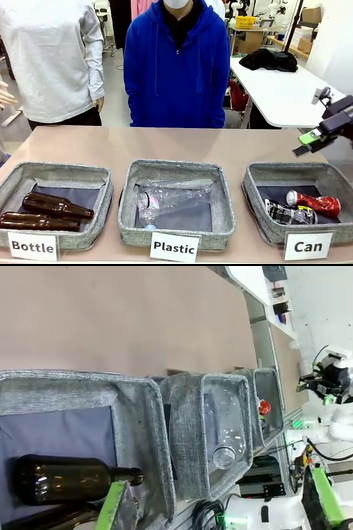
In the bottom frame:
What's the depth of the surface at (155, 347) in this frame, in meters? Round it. 0.60 meters
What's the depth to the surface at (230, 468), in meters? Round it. 0.67 meters
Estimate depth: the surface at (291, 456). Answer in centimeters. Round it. 196 centimeters
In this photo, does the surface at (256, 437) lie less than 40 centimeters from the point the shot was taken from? No
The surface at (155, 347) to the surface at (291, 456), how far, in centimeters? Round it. 166 centimeters
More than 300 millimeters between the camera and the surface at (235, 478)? Yes
